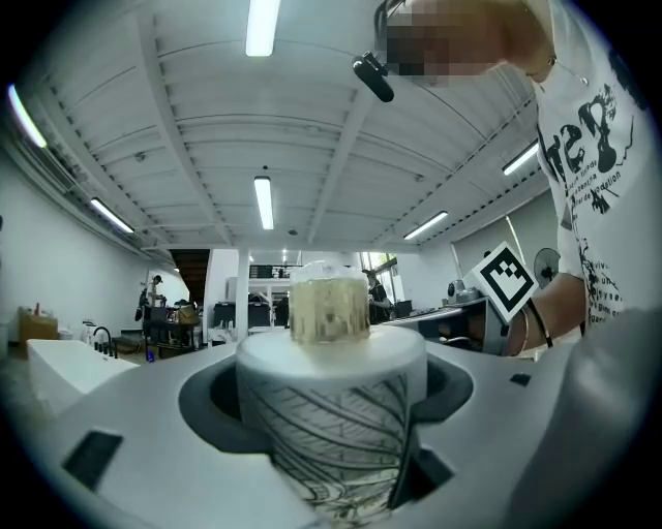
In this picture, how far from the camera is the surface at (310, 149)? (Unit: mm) The depth is 1757 mm.
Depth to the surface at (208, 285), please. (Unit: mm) Looks like 3325 mm.
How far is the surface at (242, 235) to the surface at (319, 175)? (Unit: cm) My estimate is 268.7 cm.
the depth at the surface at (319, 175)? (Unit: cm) It's about 220.6 cm away.
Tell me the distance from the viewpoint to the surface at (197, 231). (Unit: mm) It's roughly 3202 mm from the lens.
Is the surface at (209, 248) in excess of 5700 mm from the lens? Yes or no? no
